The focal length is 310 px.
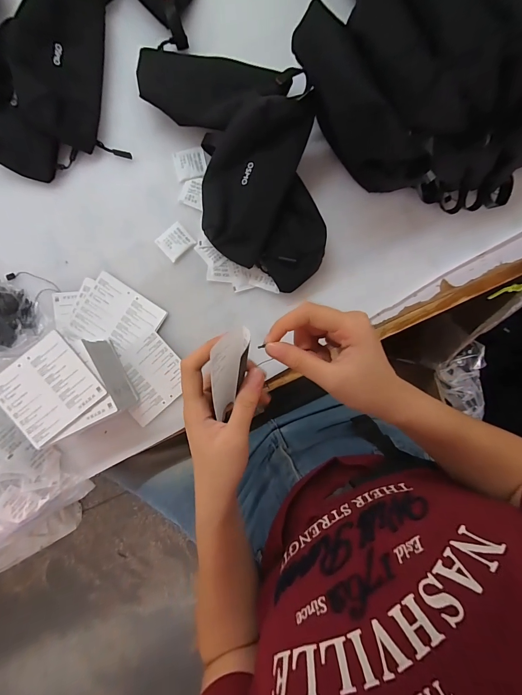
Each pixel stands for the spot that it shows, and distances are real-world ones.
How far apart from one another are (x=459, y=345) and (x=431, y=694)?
0.540 m

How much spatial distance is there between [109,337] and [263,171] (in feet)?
0.934

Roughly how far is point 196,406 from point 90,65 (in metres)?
0.469

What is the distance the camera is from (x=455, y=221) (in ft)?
1.389

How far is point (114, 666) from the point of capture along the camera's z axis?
1.214 m

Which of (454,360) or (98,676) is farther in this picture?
(98,676)

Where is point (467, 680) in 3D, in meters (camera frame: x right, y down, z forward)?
(0.112, 0.181, 0.170)

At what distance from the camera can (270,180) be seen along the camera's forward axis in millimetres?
371

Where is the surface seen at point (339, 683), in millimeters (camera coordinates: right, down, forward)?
(49, 209, 194)

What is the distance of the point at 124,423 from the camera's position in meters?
0.416

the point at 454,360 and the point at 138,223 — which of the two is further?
the point at 454,360

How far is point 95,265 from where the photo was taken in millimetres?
412

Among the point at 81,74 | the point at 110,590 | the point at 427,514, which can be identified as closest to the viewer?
the point at 427,514

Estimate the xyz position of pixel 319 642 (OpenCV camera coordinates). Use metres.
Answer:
(0.040, 0.204, 0.216)

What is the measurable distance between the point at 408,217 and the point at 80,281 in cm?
44.8

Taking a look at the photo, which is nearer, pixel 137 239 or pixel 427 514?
pixel 427 514

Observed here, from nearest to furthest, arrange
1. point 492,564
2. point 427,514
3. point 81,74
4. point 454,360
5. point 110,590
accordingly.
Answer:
point 492,564
point 427,514
point 81,74
point 454,360
point 110,590

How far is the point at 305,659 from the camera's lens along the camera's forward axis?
0.212m

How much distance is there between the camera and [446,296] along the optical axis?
43.3 centimetres

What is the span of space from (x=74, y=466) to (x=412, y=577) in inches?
15.72

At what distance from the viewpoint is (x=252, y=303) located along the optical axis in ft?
1.383

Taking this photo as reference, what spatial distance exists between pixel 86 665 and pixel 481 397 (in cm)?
171.0

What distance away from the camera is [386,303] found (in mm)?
429
